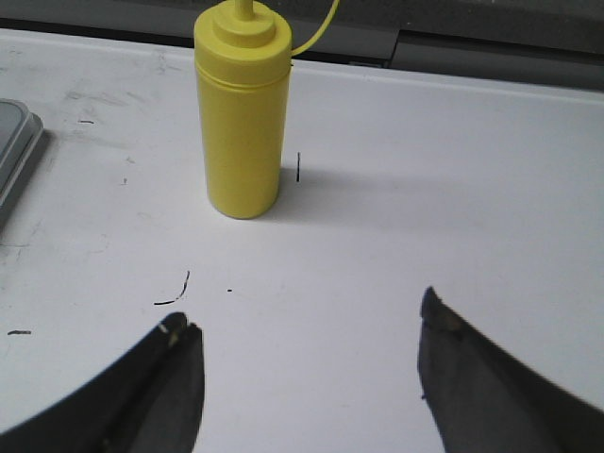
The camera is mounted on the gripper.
How far into the scene is point (212,304), counting from the camera? Answer in a sentence. Seen from the camera, point (212,304) lies at a depth of 355 mm.
Between point (141,329) and point (232,214), which is nearer the lens? Answer in a sentence. In this photo, of point (232,214) and point (141,329), the one closer to the camera is point (141,329).
If I drew a straight line from point (150,224) to point (141,329), how long would it be? Tell me briefly. Between point (150,224) and point (141,329), the distance is 93 mm.
Quick one: depth of point (150,224)? Tell me briefly. Point (150,224) has a depth from the camera of 391 mm.
How far is point (140,268) from me, looking through this camera? Answer in a sentence. Seen from the camera, point (140,268) lies at a depth of 366 mm.
